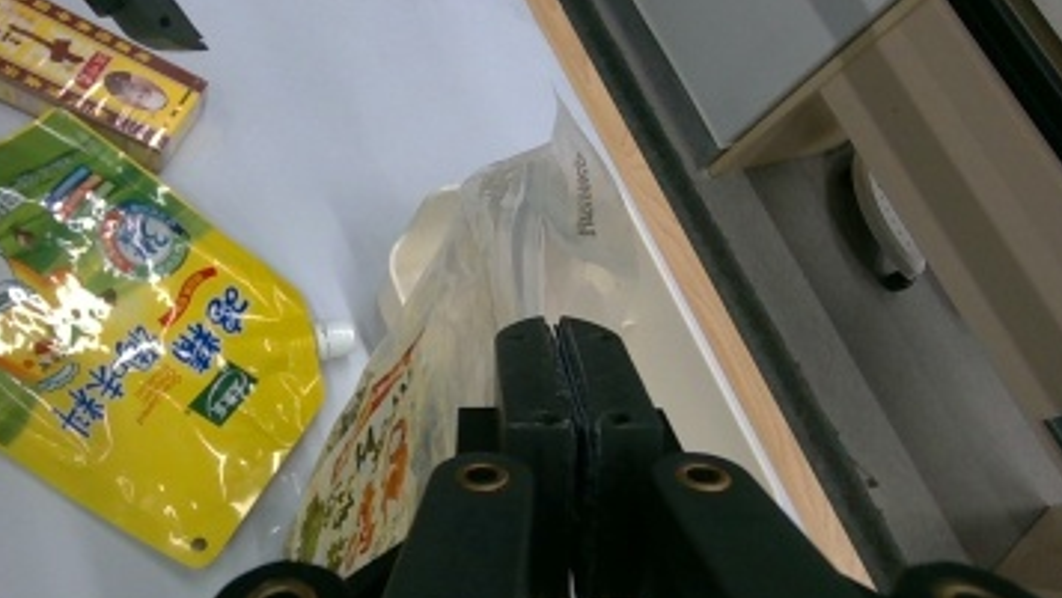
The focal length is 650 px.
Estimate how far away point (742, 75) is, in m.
1.451
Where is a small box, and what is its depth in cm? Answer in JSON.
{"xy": [4, 40], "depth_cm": 33.3}
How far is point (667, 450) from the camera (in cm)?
8.0
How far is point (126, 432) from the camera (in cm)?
30.1
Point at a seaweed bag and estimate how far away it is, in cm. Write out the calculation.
Location: (78, 319)
Endpoints: (3, 450), (177, 198)
Span in pixels = sqrt((177 - 3)**2 + (450 - 198)**2) = 306 px
Physical span ~ 14.5 cm
Depth = focal length * physical span / span in pixels = 650 * 14.5 / 306 = 30.8 cm
